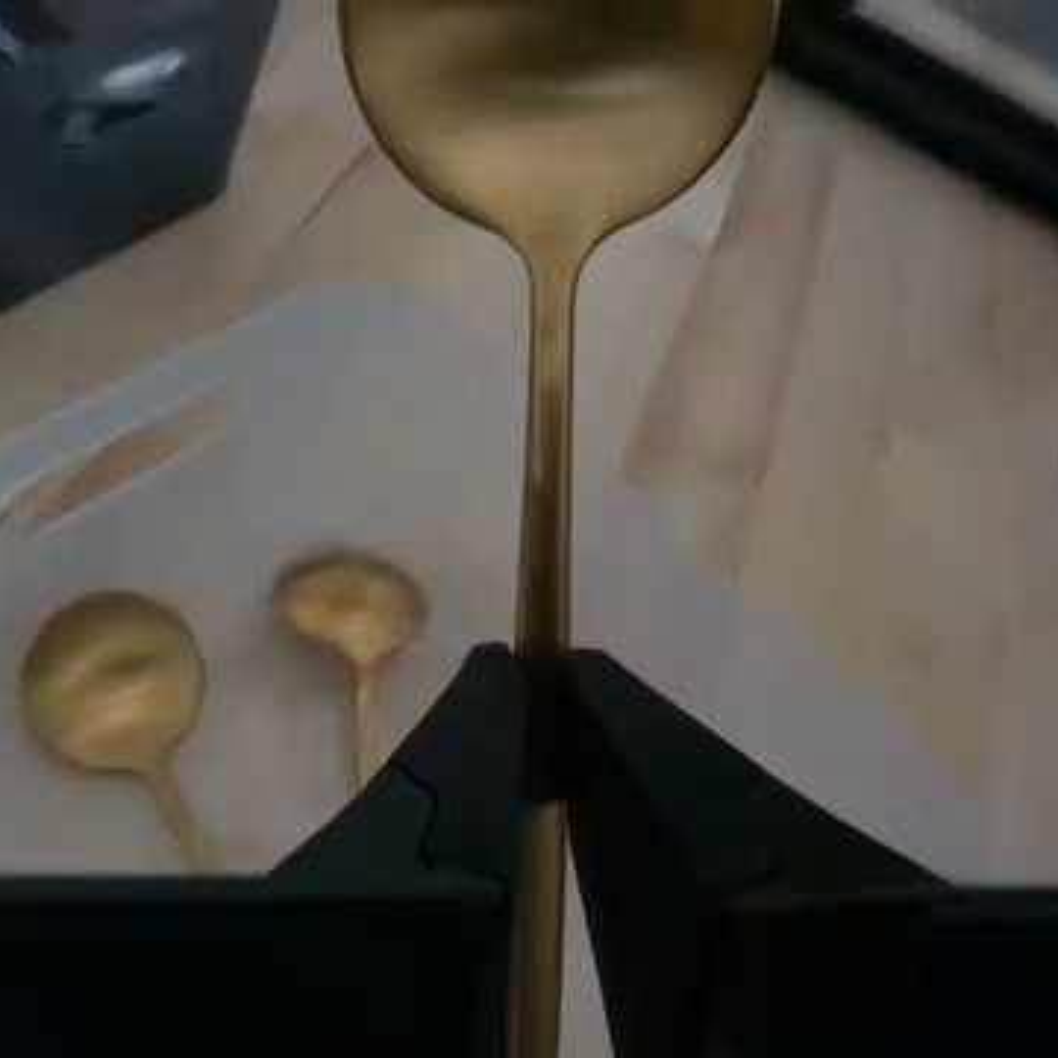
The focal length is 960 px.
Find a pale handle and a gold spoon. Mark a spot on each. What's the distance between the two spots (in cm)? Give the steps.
Pale handle: at (198, 847), depth ≈ 20.8 cm
Gold spoon: at (113, 677), depth ≈ 20.0 cm
Difference in the image plane ≈ 4.2 cm
Depth difference = 20.8 - 20.0 = 0.8 cm
Straight-line distance = √(difference in the image plane² + depth difference²) = √(4.2² + 0.8²) = 4.3 cm
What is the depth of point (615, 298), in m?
0.353
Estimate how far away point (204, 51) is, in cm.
25.1
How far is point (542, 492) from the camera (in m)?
0.113
